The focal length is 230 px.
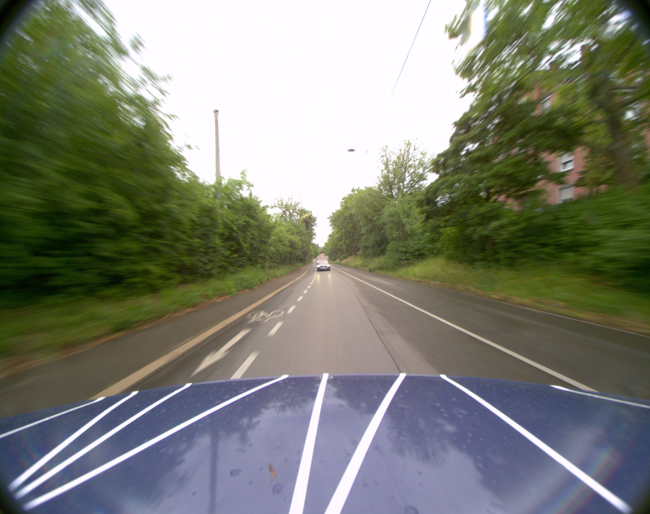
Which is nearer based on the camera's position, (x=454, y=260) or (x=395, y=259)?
(x=454, y=260)

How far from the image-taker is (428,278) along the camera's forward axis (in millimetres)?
14291

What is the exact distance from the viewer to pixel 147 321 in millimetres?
5585

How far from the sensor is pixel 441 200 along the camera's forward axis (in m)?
13.1

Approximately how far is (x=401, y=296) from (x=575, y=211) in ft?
22.9

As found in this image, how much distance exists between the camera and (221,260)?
1021cm

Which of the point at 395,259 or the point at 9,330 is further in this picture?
the point at 395,259

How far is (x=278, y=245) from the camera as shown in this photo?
21290mm

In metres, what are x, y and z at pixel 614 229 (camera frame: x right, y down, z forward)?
(7.61, -0.81, 6.04)

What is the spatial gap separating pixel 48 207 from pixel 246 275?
8646mm

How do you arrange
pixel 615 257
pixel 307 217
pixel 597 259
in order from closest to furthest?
pixel 615 257, pixel 597 259, pixel 307 217

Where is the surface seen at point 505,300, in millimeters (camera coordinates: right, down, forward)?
(6224, 1411, 7923)

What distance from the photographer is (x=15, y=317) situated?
4015mm

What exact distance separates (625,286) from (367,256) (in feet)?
106

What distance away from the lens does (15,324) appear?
3681 millimetres

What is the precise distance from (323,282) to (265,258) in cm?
556

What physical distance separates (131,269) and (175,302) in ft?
4.68

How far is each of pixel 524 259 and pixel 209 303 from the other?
12.4 meters

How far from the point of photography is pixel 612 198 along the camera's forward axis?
7226mm

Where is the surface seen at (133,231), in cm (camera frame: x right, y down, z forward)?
(-474, -69, 561)

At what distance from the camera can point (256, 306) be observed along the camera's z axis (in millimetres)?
8066

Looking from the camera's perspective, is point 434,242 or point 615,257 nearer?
point 615,257

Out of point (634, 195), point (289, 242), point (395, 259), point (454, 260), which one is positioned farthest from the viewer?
point (289, 242)
